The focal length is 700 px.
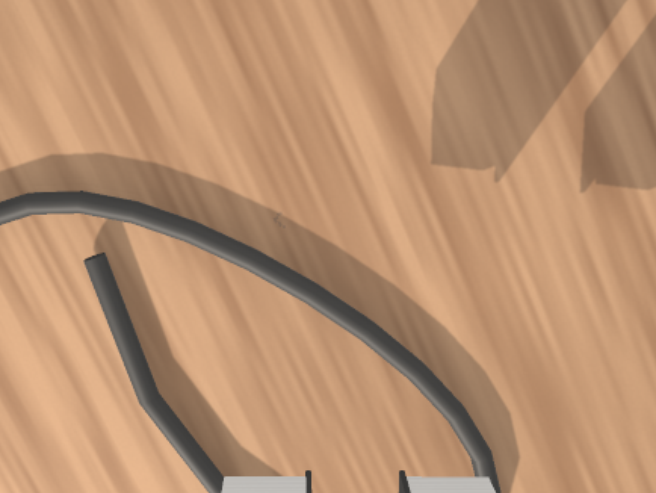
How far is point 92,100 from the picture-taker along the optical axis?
134mm

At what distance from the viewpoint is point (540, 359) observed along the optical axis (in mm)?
147

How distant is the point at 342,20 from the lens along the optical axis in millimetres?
130

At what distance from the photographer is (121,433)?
15.2 cm

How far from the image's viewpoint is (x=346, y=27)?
0.428 ft

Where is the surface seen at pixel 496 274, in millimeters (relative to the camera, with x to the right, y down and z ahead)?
(34, 5, 142)

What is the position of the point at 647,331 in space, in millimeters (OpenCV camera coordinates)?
(64, 17, 145)

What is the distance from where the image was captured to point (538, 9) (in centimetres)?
12.9

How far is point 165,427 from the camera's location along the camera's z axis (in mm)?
147

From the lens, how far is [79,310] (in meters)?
0.14

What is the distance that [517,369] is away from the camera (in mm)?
147
